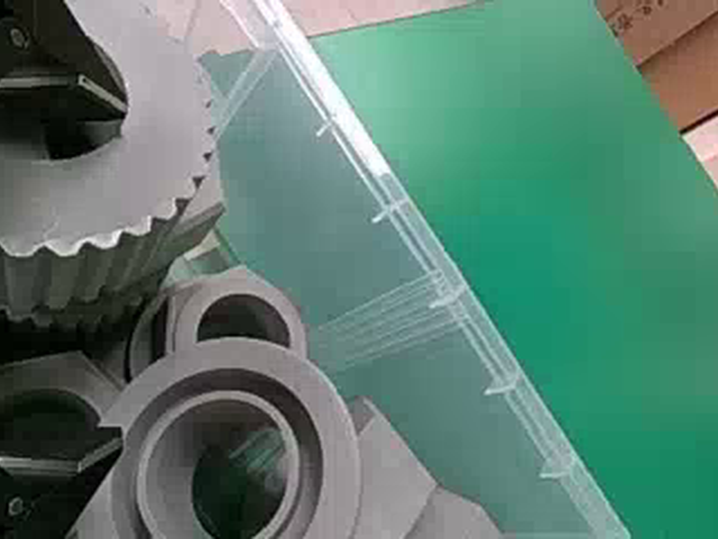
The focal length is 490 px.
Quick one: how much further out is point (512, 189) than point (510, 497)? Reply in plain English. The distance from the camera to point (512, 189) minus the distance to point (510, 497) comes out to 27 centimetres.
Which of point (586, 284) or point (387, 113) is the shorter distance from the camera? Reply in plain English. Of point (586, 284) and point (387, 113), nearest the camera position is point (387, 113).
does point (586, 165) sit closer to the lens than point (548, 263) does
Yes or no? No
